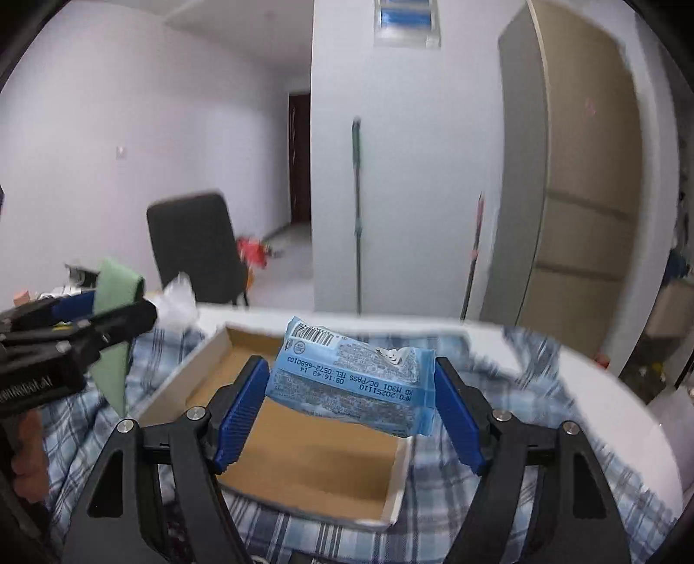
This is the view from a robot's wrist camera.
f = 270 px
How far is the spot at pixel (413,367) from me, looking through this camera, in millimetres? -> 106 millimetres.
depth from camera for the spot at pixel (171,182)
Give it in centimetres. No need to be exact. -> 166 centimetres.
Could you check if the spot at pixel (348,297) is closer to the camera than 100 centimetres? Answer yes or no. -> No.
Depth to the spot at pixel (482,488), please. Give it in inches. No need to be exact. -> 2 inches.
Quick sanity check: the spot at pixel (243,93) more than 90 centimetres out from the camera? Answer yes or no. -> Yes.
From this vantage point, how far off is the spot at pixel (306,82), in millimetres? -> 3107 millimetres.
